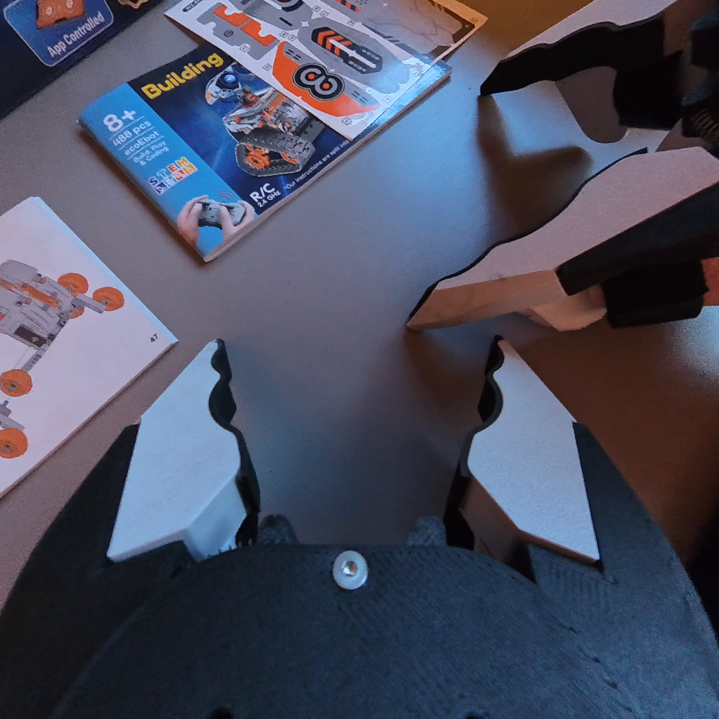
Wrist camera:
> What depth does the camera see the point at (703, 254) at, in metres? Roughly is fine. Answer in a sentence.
The point at (703, 254) appears at a camera distance of 0.08 m.
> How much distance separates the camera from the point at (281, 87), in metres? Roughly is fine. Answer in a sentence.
The estimated depth of the point at (281, 87) from the camera is 0.18 m.
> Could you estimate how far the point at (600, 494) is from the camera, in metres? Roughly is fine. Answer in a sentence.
Seen from the camera, the point at (600, 494) lies at a depth of 0.07 m.
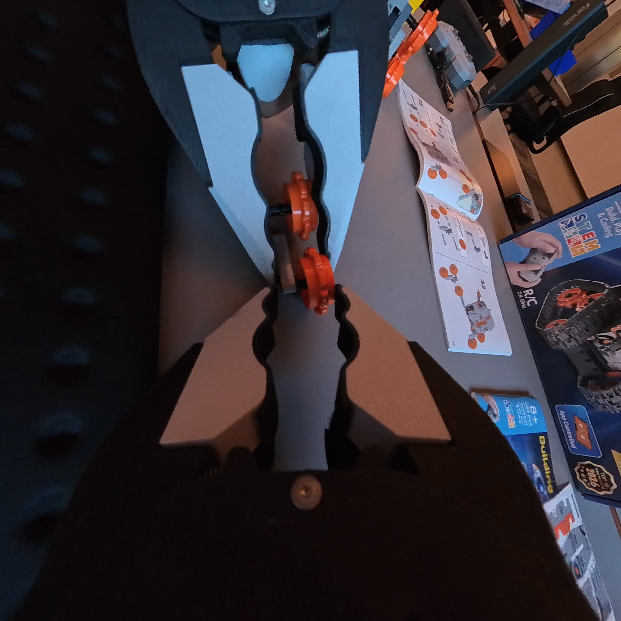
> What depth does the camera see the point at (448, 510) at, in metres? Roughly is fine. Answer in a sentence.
The point at (448, 510) appears at a camera distance of 0.05 m.
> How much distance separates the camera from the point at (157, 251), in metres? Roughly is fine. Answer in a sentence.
The estimated depth of the point at (157, 251) from the camera is 0.12 m.
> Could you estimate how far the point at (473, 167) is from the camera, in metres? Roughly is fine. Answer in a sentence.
Seen from the camera, the point at (473, 167) lies at a depth of 0.41 m.
